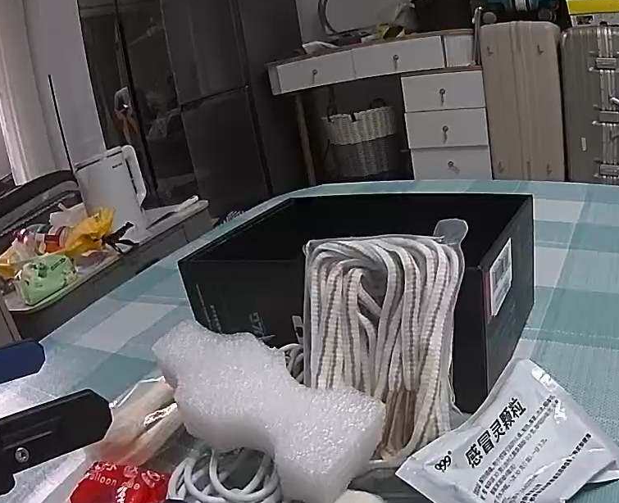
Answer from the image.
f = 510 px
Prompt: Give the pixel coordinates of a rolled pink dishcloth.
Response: I'd need a view that shows the rolled pink dishcloth, and this one doesn't.

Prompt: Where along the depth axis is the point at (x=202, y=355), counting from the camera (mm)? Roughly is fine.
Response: ~180 mm.

